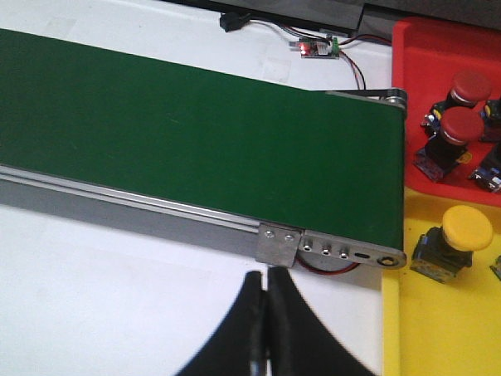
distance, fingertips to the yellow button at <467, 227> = 24.6 cm.
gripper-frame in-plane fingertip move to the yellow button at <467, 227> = 15.0 cm right / 6.5 cm down.
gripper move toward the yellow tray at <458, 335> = 15.8 cm right / 16.2 cm down / 18.1 cm forward.
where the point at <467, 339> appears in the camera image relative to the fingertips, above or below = Below.
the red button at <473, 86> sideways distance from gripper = 19.5 cm right.
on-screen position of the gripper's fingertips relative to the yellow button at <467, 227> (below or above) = Below.
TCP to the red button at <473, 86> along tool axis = 30.5 cm.
